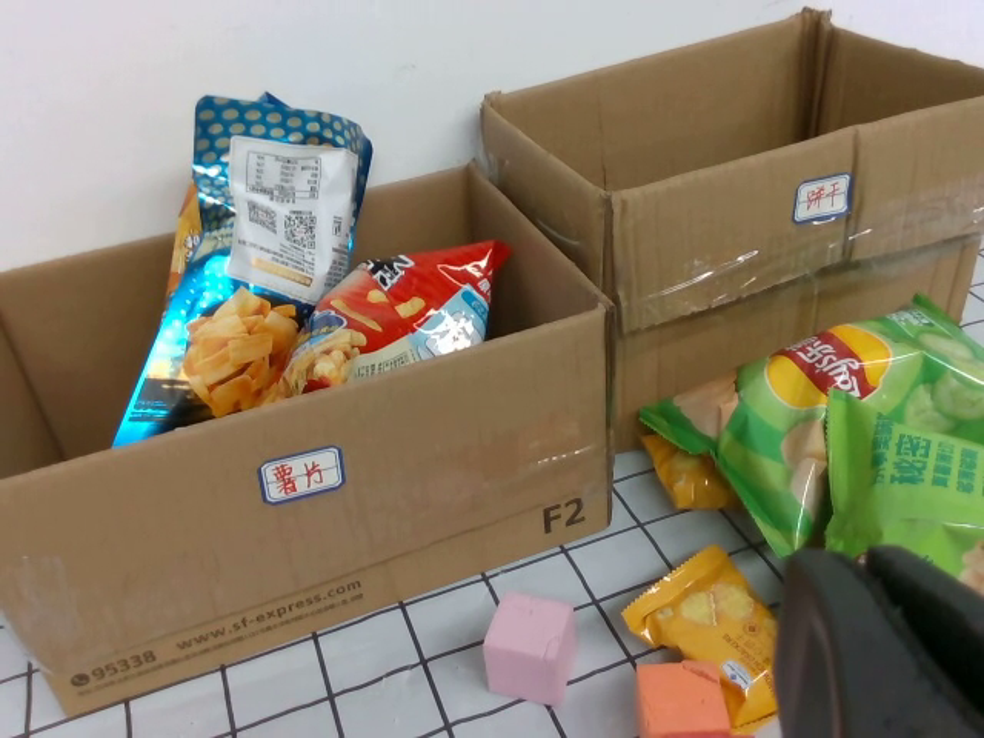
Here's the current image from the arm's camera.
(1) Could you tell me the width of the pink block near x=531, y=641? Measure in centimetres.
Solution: 4.5 centimetres
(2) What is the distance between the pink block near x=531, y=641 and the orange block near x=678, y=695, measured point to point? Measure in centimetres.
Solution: 7.3 centimetres
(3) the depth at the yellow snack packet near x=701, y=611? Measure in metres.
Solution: 0.454 metres
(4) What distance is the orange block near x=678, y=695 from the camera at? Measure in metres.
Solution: 0.408 metres
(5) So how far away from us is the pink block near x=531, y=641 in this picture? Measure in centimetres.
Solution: 44.3 centimetres
